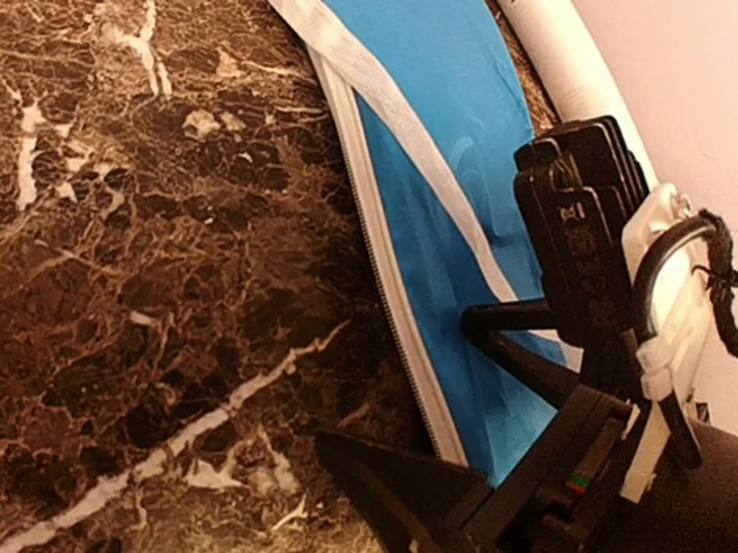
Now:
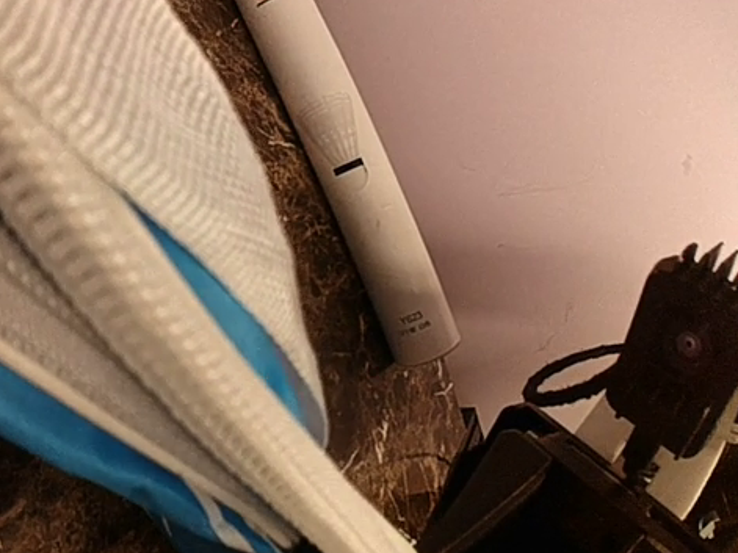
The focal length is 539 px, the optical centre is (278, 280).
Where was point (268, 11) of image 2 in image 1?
[522, 6]
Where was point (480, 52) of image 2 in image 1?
[716, 41]
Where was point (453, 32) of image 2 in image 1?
[689, 21]
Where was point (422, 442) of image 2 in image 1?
hidden
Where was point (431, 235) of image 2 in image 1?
hidden
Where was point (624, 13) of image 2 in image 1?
out of view
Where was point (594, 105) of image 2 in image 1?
out of view
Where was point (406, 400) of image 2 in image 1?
hidden
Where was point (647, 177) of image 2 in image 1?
out of view
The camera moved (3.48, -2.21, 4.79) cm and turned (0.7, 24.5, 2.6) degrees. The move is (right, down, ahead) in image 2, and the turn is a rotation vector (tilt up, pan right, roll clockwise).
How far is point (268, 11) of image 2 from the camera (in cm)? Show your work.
Match in image 1: (522, 6)
Lens distortion: too large to triangulate
Estimated depth: about 42.5 cm
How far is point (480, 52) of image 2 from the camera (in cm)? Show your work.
Match in image 1: (716, 41)
Lens distortion: too large to triangulate
Estimated depth: about 64.9 cm
